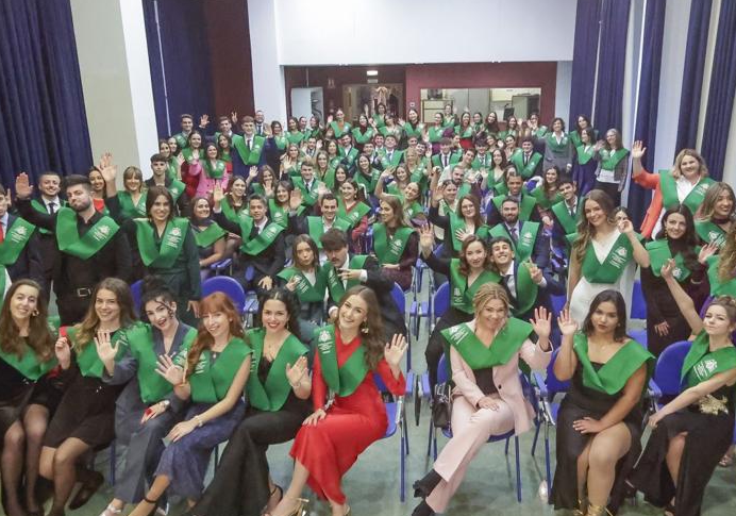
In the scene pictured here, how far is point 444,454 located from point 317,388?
28.2 inches

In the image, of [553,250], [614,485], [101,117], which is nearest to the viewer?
[614,485]

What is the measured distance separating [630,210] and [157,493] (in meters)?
7.91

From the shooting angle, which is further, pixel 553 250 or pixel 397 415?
pixel 553 250

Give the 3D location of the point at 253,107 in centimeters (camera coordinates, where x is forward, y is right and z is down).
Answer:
(1465, -267, -350)

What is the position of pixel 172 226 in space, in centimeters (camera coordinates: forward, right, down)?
(464, -144, -24)

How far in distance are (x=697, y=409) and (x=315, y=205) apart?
162 inches

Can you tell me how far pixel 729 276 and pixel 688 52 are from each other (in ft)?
14.5

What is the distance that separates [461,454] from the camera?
123 inches

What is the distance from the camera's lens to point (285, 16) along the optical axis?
1420 cm

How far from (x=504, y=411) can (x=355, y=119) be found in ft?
42.3

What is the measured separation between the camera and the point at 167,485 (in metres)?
3.15

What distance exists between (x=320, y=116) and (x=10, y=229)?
11824 mm

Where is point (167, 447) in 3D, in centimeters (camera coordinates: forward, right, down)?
(312, -100, 94)

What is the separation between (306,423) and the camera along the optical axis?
10.3 ft

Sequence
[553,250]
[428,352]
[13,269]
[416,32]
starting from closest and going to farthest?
[428,352] < [13,269] < [553,250] < [416,32]

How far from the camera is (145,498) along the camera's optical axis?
317 centimetres

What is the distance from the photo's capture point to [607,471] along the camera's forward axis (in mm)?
3009

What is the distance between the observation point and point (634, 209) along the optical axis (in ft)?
29.9

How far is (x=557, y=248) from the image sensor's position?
6042mm

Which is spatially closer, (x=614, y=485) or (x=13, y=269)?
(x=614, y=485)

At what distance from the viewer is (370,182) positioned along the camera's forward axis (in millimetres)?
8292
